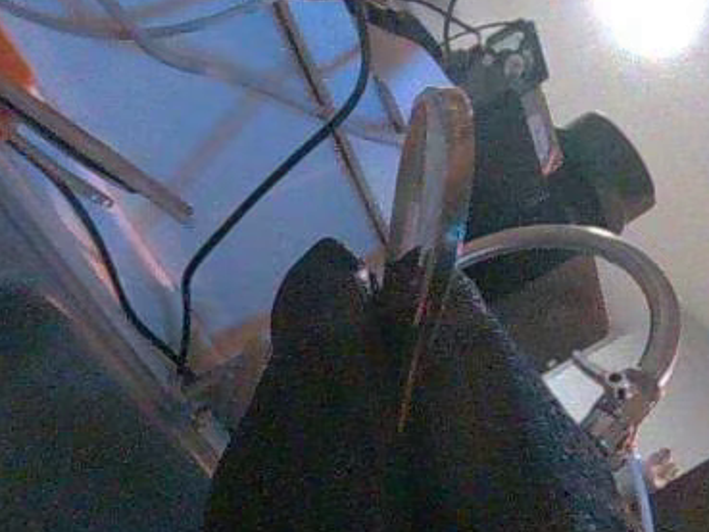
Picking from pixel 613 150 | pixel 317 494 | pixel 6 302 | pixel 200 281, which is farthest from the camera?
pixel 613 150

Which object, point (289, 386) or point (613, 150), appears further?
point (613, 150)

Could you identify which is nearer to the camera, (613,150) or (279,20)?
(279,20)

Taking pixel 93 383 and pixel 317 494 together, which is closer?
pixel 317 494

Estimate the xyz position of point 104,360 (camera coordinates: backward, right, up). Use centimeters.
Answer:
(-46.4, -15.3, -5.7)

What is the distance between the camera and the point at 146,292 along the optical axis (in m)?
0.543

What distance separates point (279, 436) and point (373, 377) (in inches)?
0.41

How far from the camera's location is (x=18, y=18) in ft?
1.383

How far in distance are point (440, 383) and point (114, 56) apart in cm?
42.9

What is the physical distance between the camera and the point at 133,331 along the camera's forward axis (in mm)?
517

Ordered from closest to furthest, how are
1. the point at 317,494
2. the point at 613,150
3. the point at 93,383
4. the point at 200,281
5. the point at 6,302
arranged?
the point at 317,494
the point at 6,302
the point at 93,383
the point at 200,281
the point at 613,150

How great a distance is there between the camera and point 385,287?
87mm

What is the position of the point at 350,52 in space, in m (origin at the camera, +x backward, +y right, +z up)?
(-0.489, -0.004, 0.136)

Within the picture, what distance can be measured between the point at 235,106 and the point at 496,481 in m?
0.451

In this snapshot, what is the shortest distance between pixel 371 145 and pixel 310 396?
1.561ft

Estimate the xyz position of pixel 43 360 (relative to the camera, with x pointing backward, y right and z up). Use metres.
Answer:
(-0.435, -0.179, -0.054)

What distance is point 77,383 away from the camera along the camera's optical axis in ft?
1.499

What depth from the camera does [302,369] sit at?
0.073 metres

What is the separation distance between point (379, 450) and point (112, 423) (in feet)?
1.493

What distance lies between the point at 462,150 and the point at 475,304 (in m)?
0.016

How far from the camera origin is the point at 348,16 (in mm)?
480

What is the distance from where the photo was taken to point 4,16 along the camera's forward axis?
0.419 metres

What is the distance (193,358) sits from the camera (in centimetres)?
57.2
